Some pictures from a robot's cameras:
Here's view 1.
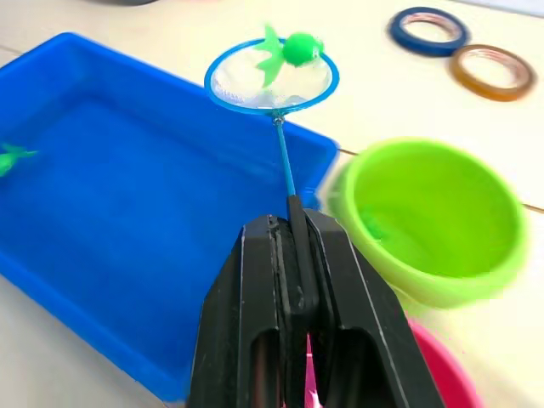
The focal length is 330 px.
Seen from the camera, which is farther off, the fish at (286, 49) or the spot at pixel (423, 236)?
spot at pixel (423, 236)
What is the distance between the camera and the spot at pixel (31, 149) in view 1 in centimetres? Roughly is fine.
31
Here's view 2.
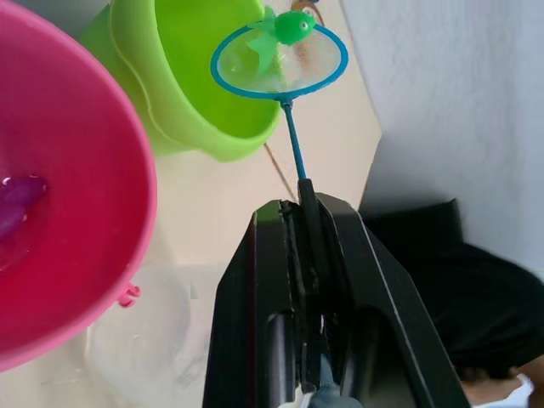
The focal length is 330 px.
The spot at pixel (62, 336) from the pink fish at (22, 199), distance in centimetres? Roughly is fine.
9
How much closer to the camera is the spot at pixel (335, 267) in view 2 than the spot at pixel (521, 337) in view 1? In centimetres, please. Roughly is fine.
17
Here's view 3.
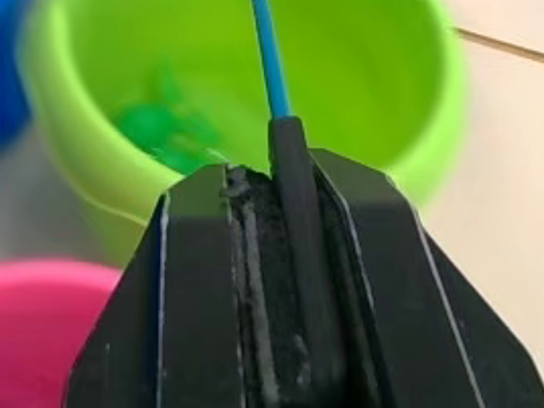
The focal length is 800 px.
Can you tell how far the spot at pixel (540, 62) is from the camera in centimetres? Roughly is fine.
34
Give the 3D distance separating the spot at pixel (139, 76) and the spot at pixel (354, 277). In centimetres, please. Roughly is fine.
19
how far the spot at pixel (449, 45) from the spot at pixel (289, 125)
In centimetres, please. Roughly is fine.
13
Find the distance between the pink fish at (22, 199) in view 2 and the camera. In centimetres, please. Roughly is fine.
17
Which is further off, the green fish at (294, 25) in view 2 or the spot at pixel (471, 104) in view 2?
spot at pixel (471, 104) in view 2
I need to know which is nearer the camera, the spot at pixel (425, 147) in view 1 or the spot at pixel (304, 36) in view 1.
spot at pixel (304, 36) in view 1
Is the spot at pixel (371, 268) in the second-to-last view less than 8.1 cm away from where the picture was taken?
Yes
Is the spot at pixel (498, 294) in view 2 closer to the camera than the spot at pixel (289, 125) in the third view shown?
No
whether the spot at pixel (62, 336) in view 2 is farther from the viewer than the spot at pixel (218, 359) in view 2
Yes
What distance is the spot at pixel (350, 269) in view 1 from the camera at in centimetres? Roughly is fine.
6
